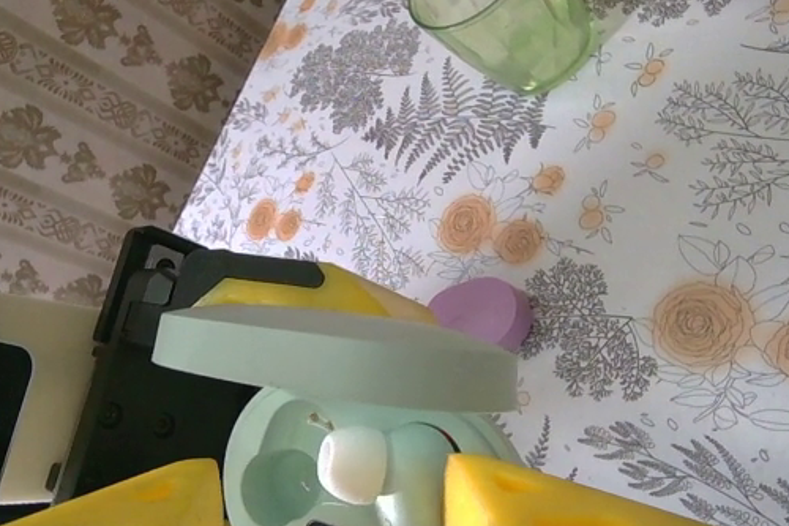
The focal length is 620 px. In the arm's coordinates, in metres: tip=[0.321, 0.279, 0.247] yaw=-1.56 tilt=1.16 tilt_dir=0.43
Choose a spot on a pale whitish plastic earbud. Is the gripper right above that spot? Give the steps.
Pale whitish plastic earbud: pixel (392, 469)
Where the gripper would land: (393, 499)
Error right in the image ≈ 0.000 m
Error up in the image ≈ 0.005 m
Image right, in the arm's axes = (cos(yaw), sin(yaw)) = (cos(-1.56), sin(-1.56)) = (0.011, -1.000)
Image up, in the arm's axes = (-sin(yaw), cos(yaw)) = (1.000, 0.011)
Move = error right · image right + error up · image up = 0.000 · (0.011, -1.000) + 0.005 · (1.000, 0.011) = (0.005, 0.000) m
Goal = tip + move = (0.321, 0.279) + (0.005, 0.000) = (0.326, 0.279) m
Distance to move = √(0.005² + 0.000²) = 0.005 m
Lined up (within 0.02 m)? 0.005 < 0.02, so yes
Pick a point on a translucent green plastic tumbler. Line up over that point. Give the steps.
Translucent green plastic tumbler: pixel (532, 27)
Where the gripper would land: (393, 499)
Error right in the image ≈ 0.002 m
Error up in the image ≈ 0.256 m
Image right, in the arm's axes = (cos(yaw), sin(yaw)) = (cos(-1.56), sin(-1.56)) = (0.011, -1.000)
Image up, in the arm's axes = (-sin(yaw), cos(yaw)) = (1.000, 0.011)
Move = error right · image right + error up · image up = 0.002 · (0.011, -1.000) + 0.256 · (1.000, 0.011) = (0.256, 0.001) m
Goal = tip + move = (0.321, 0.279) + (0.256, 0.001) = (0.577, 0.280) m
Distance to move = √(0.256² + 0.001²) = 0.256 m
Lined up before moving (within 0.02 m)? 0.256 ≥ 0.02, so no
